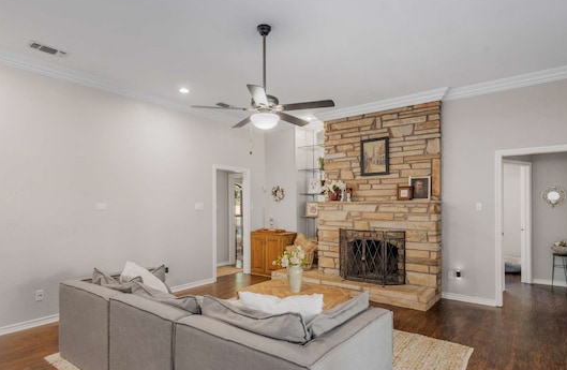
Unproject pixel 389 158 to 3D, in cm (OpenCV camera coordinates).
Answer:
(165, -41, 539)

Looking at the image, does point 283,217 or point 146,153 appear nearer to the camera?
point 146,153

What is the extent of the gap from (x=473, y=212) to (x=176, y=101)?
461 centimetres

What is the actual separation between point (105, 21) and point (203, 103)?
2389mm

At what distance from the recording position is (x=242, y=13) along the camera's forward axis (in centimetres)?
293

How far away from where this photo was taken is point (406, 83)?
4.59 m

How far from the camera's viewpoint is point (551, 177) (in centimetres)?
553

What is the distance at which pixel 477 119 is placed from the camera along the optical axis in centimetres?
475

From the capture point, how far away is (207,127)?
19.7 ft

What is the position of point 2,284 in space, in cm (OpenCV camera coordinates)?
(-294, 105, 368)

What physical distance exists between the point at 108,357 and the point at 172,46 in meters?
2.85

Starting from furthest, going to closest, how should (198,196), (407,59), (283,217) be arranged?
(283,217) > (198,196) > (407,59)

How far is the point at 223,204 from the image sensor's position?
25.7 feet

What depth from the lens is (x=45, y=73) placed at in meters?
4.05

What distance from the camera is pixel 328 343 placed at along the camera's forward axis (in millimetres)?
1677

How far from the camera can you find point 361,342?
6.00ft

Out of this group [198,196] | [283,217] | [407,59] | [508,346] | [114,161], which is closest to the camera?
[508,346]

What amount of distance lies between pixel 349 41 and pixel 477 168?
2678 millimetres

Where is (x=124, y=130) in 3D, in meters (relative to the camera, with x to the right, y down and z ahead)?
(-2.18, -0.75, 4.84)

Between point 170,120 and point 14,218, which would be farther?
point 170,120

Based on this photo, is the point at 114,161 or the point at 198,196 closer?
the point at 114,161

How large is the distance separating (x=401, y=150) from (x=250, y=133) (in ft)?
9.61

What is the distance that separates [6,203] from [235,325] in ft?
10.7
